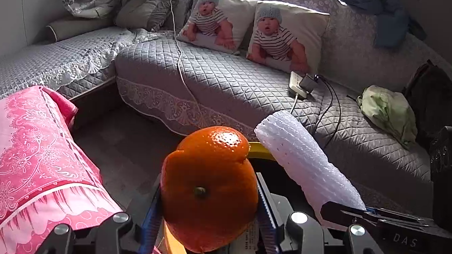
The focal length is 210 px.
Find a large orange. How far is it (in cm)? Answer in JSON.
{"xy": [207, 183], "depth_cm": 8.8}
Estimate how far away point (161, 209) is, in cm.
9.4
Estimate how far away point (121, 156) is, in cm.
96.1
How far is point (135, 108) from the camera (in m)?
1.03
